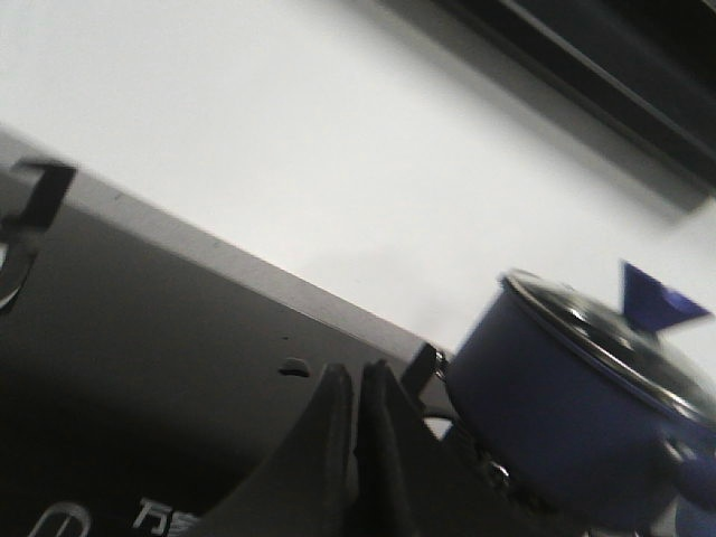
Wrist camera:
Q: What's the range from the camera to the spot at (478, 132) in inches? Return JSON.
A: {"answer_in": 22.4}
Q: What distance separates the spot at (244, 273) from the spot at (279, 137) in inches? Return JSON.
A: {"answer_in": 5.4}
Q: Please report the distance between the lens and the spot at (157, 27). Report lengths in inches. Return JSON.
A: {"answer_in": 19.5}
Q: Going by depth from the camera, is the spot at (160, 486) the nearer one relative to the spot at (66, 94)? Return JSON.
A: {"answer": true}
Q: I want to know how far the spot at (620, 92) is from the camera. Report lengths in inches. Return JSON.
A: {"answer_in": 20.0}
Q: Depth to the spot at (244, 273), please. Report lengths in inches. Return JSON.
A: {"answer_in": 20.6}
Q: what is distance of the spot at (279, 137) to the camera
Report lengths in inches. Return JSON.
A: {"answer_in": 21.3}
